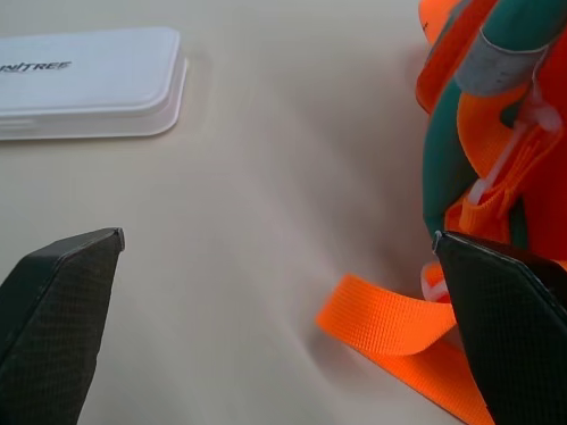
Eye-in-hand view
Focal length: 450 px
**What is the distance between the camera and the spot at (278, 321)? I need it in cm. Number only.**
18

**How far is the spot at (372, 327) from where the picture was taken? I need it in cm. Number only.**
16

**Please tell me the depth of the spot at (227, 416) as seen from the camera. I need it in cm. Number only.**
16

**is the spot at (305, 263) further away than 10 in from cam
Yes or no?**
No.

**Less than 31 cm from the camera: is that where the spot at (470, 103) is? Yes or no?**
Yes.

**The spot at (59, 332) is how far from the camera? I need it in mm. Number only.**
67

